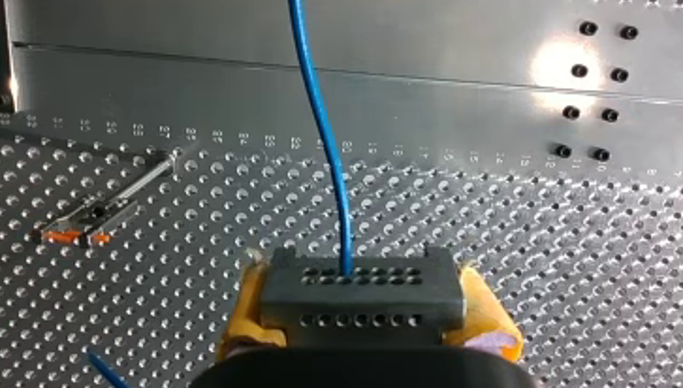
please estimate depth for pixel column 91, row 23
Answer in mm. 417 mm
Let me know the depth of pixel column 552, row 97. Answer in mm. 427 mm
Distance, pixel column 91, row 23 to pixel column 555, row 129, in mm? 353 mm
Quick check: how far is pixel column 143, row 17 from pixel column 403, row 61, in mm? 190 mm
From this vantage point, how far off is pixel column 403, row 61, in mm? 421 mm
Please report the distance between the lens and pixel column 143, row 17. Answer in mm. 415 mm
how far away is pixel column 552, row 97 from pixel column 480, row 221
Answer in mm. 109 mm
